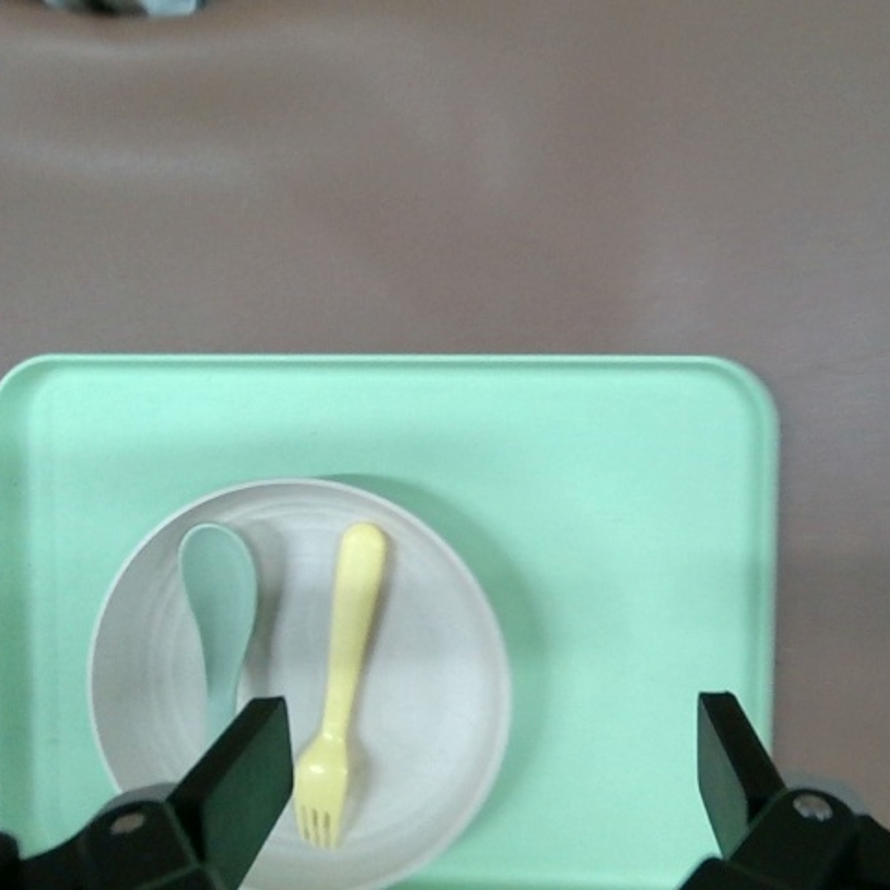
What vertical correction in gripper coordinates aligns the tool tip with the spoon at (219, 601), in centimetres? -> Move the gripper 3.4 centimetres down.
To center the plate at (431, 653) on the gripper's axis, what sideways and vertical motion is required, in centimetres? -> You'd move 4.2 centimetres to the left and 6.1 centimetres down.
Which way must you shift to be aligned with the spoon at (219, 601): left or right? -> left
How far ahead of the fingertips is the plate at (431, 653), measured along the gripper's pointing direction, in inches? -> Roughly 7.1 inches ahead of the tips.
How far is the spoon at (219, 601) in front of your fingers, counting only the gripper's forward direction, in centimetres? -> The spoon at (219, 601) is 17.5 centimetres ahead.
